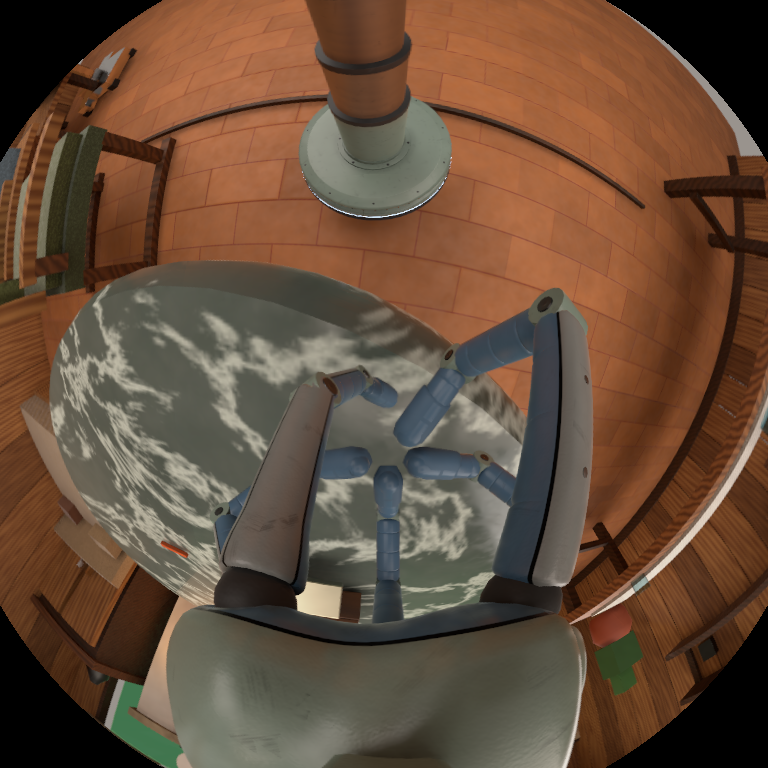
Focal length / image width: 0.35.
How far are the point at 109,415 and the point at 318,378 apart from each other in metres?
0.367

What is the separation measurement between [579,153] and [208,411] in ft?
4.997

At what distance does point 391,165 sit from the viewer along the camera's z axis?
536 mm

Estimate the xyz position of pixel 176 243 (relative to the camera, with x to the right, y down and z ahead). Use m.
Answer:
(-0.931, -0.630, 0.824)

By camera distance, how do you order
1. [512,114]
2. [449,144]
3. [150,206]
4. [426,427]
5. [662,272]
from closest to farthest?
[426,427] < [449,144] < [512,114] < [150,206] < [662,272]

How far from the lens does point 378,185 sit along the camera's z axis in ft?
1.857

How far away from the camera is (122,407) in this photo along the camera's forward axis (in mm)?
211

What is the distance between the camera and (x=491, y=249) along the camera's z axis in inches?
33.93

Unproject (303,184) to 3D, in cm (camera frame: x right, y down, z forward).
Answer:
(-29.9, -74.0, 76.7)

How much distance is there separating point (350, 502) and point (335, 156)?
78.7 cm

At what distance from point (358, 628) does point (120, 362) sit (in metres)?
0.329

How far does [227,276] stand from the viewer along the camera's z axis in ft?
0.570

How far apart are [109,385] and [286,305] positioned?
0.270 metres

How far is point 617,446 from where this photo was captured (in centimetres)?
125.4

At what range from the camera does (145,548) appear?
38.5 cm

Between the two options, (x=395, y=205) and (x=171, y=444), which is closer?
(x=171, y=444)

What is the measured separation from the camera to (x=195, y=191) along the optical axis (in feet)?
2.406

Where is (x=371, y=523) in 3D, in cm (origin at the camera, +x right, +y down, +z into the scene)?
(-1.3, 15.0, 26.1)

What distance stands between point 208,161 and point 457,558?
151.0 centimetres

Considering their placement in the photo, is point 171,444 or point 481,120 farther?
point 481,120

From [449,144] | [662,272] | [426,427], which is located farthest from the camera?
[662,272]

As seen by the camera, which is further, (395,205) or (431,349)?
(395,205)

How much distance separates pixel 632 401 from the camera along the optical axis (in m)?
1.119
